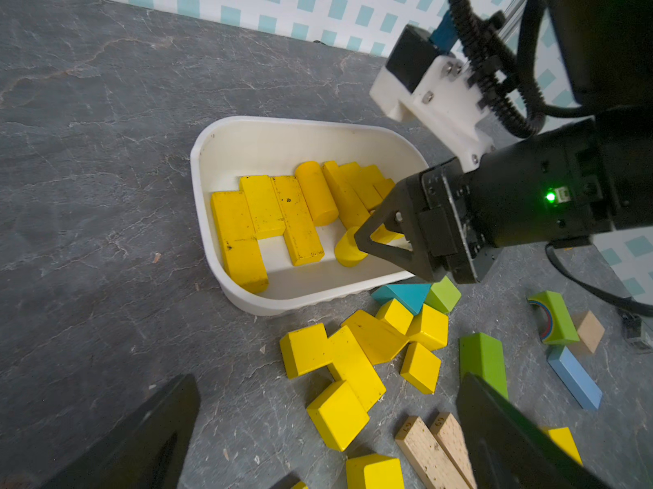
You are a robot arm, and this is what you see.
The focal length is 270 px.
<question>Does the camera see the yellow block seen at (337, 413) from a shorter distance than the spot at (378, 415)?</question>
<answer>yep</answer>
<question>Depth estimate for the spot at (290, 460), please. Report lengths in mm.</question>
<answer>I'd estimate 197 millimetres.</answer>
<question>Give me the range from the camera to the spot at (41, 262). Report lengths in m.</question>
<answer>It's about 0.192 metres away.</answer>
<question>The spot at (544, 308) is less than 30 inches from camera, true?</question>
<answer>yep</answer>
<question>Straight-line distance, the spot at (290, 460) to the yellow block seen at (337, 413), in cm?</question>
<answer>Estimated: 4.7 centimetres.</answer>
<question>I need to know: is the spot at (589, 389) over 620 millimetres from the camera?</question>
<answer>nope</answer>
